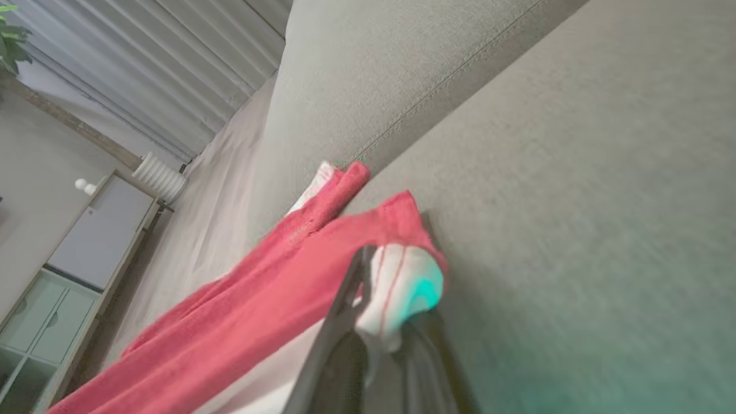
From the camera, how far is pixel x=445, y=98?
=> Roughly 15.7 inches
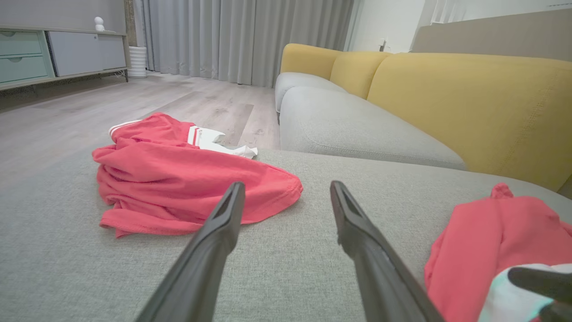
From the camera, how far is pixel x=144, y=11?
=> Roughly 116.3 inches
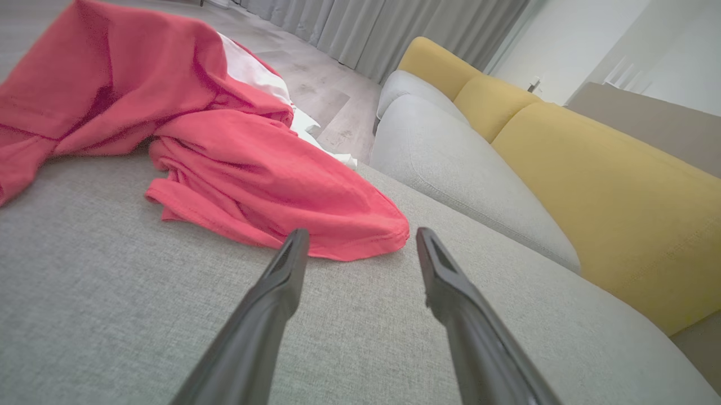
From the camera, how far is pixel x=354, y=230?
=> Roughly 8.7 inches
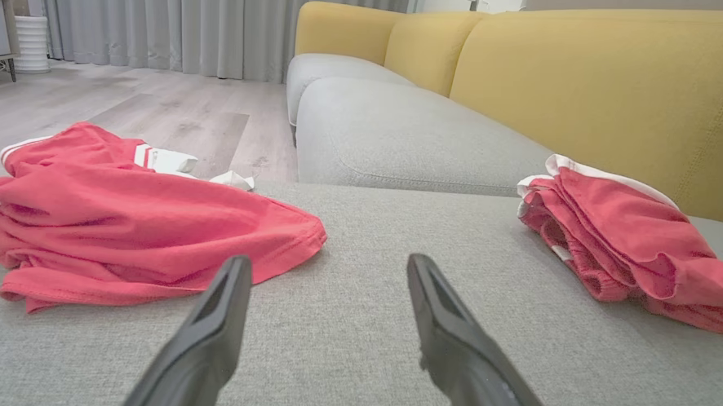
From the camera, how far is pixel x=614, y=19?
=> Roughly 38.1 inches
